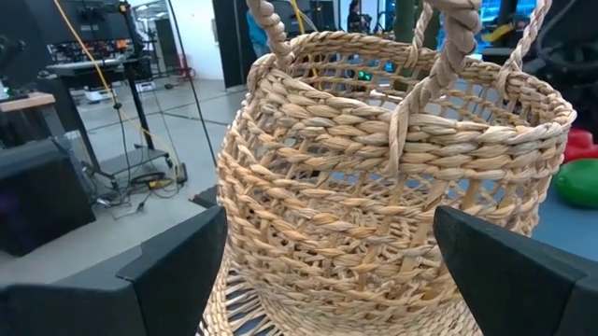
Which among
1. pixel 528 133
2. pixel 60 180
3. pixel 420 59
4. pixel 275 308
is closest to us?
pixel 528 133

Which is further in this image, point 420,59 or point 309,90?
point 420,59

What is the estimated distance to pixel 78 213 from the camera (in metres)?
2.161

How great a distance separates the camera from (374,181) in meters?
0.188

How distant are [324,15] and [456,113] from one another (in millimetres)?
5062

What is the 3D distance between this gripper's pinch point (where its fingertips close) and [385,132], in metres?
0.083

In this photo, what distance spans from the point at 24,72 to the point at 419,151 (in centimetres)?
317.4

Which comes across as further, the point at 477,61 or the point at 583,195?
the point at 583,195

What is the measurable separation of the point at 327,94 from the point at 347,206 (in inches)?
2.82

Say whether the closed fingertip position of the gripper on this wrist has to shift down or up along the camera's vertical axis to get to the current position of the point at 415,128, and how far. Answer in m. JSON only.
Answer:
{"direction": "up", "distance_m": 0.042}

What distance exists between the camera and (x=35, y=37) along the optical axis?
2.276 m

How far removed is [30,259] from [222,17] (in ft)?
14.800

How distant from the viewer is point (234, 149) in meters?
0.260

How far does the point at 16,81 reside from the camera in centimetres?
228.9

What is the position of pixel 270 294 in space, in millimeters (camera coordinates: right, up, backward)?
(-27, -111, -270)

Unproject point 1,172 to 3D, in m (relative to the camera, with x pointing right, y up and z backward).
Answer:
(-1.814, -0.010, -1.814)

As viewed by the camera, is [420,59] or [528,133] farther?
[420,59]

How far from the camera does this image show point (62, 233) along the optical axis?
6.910ft

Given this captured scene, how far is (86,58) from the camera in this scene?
2432 mm

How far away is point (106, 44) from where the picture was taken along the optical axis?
2.422 m

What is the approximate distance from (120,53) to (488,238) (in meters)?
3.042

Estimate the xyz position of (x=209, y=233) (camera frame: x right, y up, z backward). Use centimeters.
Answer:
(-2.8, -1.9, -9.1)

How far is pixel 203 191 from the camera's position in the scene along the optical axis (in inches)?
98.21

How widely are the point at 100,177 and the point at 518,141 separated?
10.857 ft

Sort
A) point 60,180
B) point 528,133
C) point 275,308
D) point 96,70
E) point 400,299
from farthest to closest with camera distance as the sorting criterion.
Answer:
point 96,70 → point 60,180 → point 275,308 → point 400,299 → point 528,133

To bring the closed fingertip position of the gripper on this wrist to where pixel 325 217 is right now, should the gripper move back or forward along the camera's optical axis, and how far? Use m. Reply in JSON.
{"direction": "forward", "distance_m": 0.086}

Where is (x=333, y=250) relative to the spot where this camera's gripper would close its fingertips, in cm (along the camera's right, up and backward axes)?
(1.1, -3.3, -8.7)
